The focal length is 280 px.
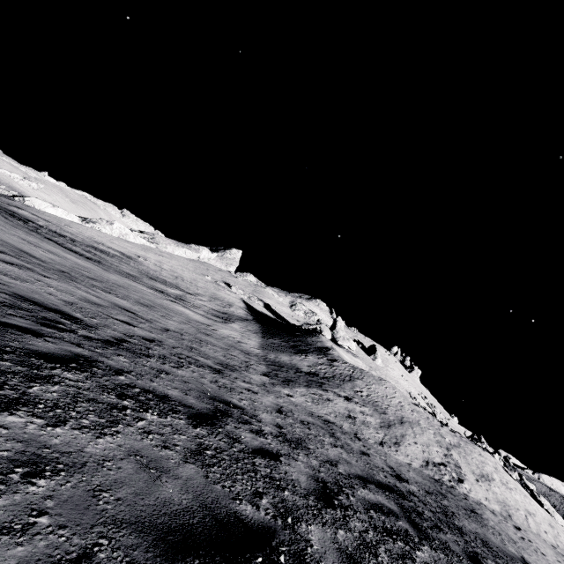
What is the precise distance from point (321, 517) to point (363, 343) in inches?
2358

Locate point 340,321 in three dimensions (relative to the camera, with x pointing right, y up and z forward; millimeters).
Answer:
(7338, -4911, 35312)

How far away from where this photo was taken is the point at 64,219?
1057 inches

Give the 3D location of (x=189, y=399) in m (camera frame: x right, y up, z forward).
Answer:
(-1.64, -2.09, 5.02)

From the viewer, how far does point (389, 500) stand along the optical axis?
5.69 m

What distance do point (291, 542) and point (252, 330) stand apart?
19976 mm

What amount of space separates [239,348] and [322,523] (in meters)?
11.8

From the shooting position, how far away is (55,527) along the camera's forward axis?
1560 mm

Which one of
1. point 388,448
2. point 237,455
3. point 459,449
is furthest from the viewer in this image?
point 459,449

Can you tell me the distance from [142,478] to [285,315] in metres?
41.4

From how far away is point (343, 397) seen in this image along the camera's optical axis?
14.5 m

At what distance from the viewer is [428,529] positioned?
5.18 m

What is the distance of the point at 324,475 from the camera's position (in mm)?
4992

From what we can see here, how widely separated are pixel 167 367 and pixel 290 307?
4410 centimetres

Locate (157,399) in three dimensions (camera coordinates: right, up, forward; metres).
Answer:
(-1.85, -1.74, 4.18)

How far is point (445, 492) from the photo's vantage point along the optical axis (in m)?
9.71

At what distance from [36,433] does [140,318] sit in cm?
820

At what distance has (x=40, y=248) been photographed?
37.9 feet

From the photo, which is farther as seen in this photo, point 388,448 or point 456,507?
point 388,448

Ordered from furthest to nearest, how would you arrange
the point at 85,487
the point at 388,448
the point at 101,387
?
the point at 388,448 > the point at 101,387 > the point at 85,487

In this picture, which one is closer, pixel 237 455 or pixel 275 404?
pixel 237 455

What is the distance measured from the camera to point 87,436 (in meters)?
2.48

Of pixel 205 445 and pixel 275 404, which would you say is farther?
pixel 275 404
